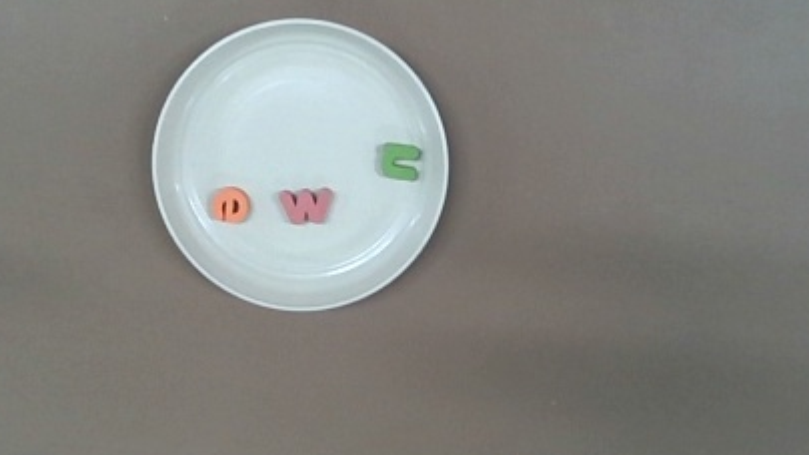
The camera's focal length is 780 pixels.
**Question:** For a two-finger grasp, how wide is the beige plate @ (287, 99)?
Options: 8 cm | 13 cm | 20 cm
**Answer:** 20 cm

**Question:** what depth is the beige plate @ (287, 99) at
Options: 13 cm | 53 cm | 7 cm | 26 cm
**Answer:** 53 cm

